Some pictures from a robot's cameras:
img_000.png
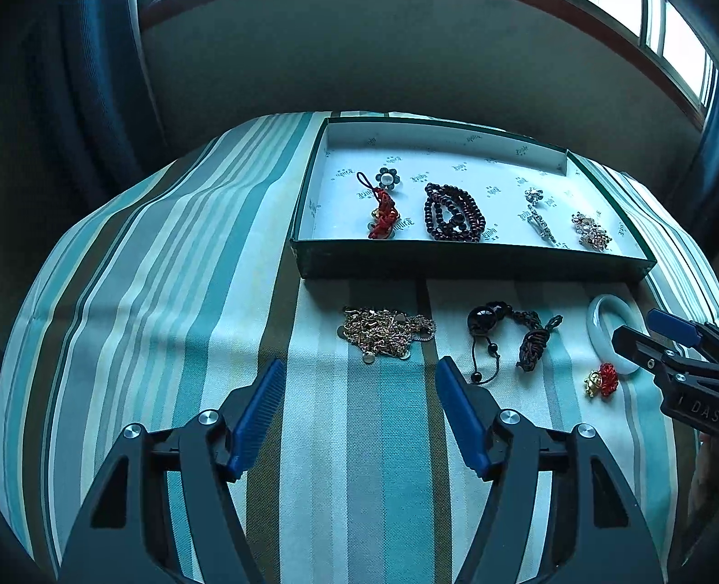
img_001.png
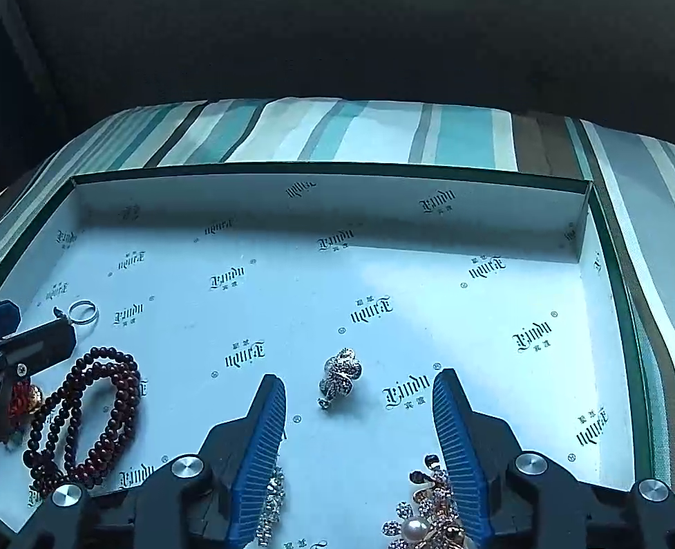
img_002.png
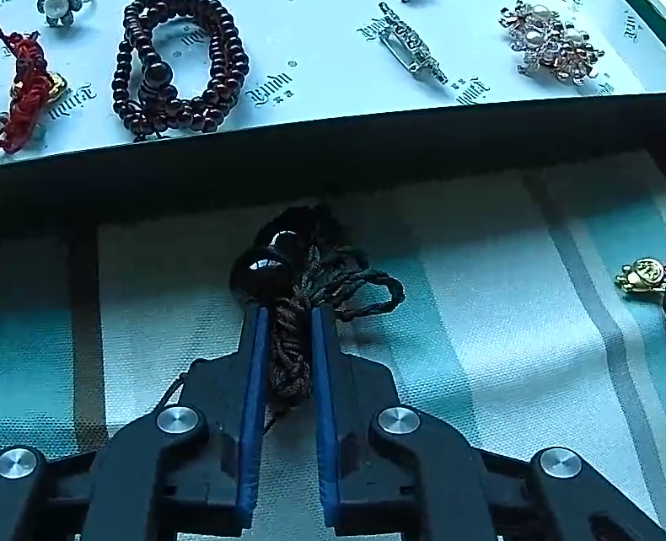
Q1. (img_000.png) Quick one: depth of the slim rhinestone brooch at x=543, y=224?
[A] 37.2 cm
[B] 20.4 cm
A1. [B] 20.4 cm

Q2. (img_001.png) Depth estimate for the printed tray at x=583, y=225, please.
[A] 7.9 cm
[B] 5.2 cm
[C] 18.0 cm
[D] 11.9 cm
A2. [C] 18.0 cm

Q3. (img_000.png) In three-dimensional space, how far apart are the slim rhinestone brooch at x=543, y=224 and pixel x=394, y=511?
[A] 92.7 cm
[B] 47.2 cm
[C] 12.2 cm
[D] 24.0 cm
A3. [D] 24.0 cm

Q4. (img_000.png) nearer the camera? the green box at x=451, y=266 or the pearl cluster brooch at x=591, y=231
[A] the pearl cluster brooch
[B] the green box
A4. [B] the green box

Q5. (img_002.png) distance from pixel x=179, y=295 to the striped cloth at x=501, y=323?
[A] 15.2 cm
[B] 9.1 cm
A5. [B] 9.1 cm

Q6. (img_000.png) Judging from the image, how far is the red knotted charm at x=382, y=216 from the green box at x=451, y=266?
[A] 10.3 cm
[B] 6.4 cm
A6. [B] 6.4 cm

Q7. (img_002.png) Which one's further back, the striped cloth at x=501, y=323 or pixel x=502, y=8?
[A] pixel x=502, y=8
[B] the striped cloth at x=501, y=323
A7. [A] pixel x=502, y=8

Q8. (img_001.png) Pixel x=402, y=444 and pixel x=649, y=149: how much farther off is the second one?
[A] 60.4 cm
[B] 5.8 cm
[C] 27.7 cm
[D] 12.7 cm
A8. [D] 12.7 cm

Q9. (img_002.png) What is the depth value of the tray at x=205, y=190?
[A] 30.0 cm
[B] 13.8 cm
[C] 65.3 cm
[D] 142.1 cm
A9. [B] 13.8 cm

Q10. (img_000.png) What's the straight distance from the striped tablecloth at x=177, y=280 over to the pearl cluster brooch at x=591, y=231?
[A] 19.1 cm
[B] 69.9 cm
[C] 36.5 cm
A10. [C] 36.5 cm

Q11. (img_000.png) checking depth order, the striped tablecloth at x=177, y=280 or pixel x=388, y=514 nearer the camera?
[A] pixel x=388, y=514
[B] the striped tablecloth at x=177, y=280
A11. [A] pixel x=388, y=514

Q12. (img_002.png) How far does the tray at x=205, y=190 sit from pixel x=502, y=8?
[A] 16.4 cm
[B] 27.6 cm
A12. [A] 16.4 cm

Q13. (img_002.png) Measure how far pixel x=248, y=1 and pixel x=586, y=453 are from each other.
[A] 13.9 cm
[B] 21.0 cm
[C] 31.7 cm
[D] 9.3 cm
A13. [B] 21.0 cm

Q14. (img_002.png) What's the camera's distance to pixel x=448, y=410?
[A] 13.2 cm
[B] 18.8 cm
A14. [A] 13.2 cm

